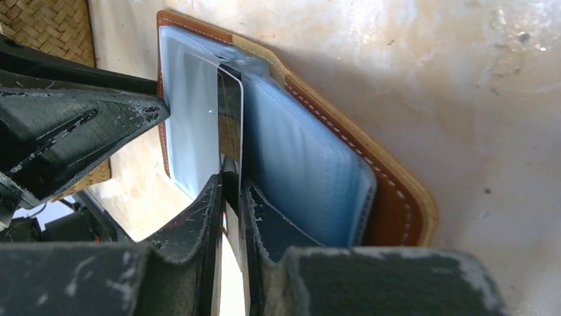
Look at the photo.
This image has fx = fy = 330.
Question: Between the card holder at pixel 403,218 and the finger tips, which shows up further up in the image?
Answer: The finger tips.

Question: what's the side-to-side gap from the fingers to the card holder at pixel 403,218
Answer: 4.8 cm to the right.

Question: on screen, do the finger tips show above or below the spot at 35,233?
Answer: Above.

